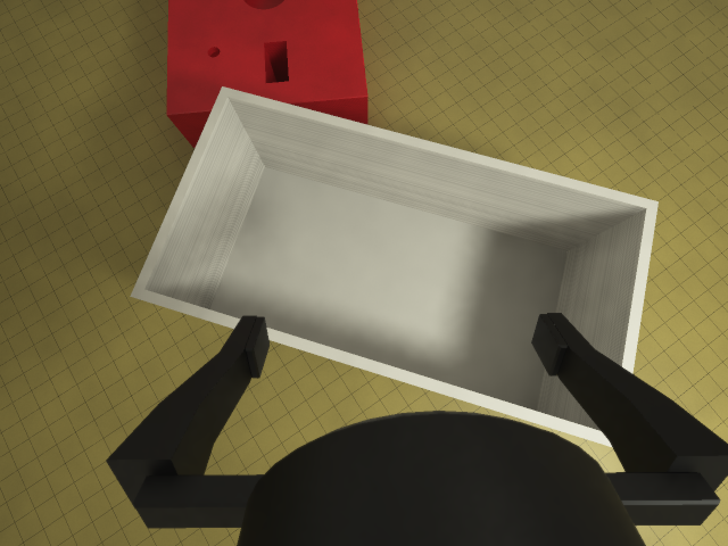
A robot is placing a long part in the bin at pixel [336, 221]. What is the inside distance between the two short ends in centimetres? 20.6 cm
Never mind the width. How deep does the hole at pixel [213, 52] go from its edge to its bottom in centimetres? 0.4 cm
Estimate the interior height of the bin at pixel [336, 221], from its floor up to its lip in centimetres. 7.2 cm
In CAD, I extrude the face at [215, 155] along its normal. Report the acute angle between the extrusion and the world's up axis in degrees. 90°
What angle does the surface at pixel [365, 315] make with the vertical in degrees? 90°
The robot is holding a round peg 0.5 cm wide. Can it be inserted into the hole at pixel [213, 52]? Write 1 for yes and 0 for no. 1
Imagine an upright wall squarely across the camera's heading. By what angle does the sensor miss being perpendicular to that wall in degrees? 13°
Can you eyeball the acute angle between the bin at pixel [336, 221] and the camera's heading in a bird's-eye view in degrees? 70°
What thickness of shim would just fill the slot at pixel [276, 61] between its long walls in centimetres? 1.4 cm
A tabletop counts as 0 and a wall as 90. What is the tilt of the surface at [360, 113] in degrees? 90°
